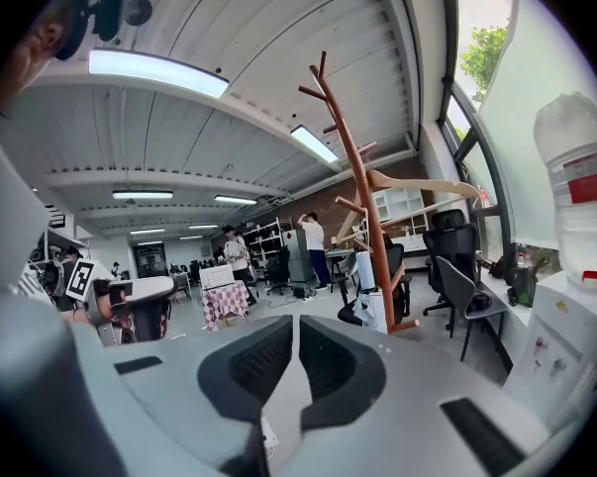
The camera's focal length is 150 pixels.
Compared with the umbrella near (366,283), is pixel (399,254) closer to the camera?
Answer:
Nope.
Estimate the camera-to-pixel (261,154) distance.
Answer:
2.65 m.
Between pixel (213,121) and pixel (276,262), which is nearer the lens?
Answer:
Pixel (213,121).
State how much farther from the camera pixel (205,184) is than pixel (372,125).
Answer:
0.71 m.
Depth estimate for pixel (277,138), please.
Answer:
2.27 m.
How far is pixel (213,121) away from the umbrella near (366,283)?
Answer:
2.47 m.
